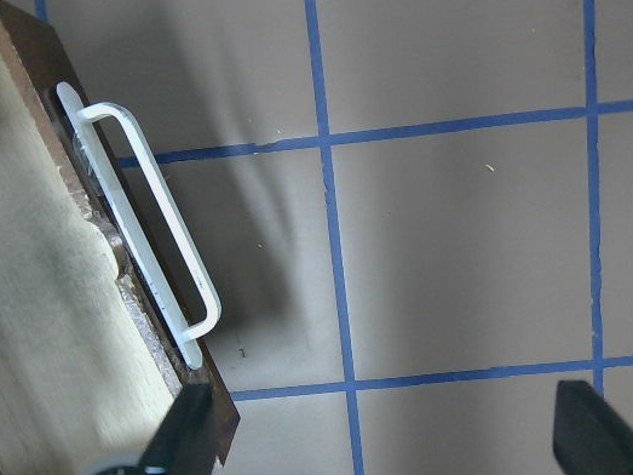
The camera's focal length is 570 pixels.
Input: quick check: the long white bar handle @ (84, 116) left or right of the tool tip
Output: left
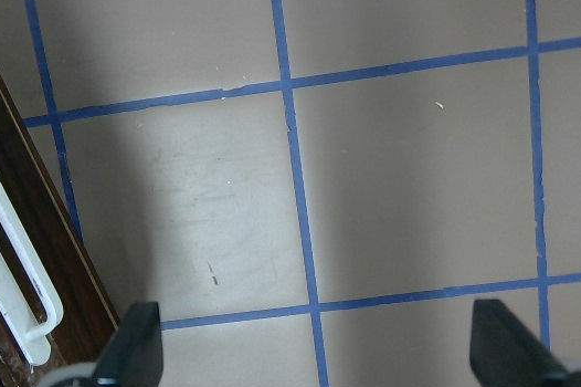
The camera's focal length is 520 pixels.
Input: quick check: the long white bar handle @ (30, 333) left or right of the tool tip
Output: left
